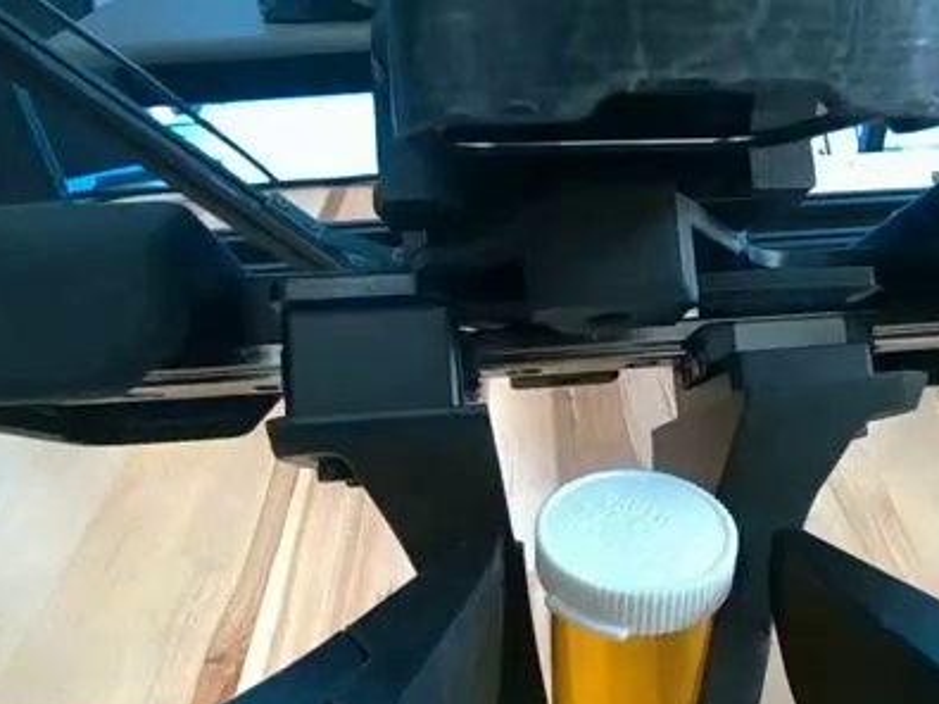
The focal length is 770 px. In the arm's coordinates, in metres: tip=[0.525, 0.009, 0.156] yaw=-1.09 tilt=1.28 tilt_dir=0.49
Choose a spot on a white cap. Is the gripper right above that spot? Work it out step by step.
White cap: at (635, 548)
Spot straight below the gripper: (650, 559)
Offset right in the picture: about -0.003 m
Offset up in the picture: about -0.008 m
Picture right, in the arm's axes = (cos(yaw), sin(yaw)) = (cos(-1.09), sin(-1.09)) = (0.462, -0.887)
Picture up, in the arm's axes = (-sin(yaw), cos(yaw)) = (0.887, 0.462)
Move = offset right * picture right + offset up * picture up = -0.003 * (0.462, -0.887) + (-0.008) * (0.887, 0.462) = (-0.008, -0.001) m
Goal = tip + move = (0.525, 0.009) + (-0.008, -0.001) = (0.517, 0.008) m
Distance to move = sqrt((-0.008)^2 + (-0.001)^2) = 0.008 m
Lined up (within 0.02 m)? 0.008 < 0.02, so yes
